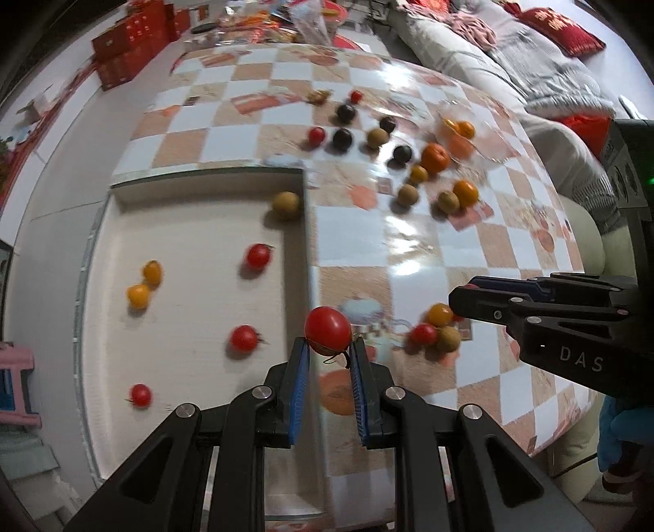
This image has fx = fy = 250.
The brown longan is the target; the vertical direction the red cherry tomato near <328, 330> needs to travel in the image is up.
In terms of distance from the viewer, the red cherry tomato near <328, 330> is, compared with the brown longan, closer.
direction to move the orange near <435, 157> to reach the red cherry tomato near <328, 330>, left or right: left
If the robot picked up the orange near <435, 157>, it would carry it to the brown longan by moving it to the left in the frame.
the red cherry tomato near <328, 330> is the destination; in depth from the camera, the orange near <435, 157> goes closer
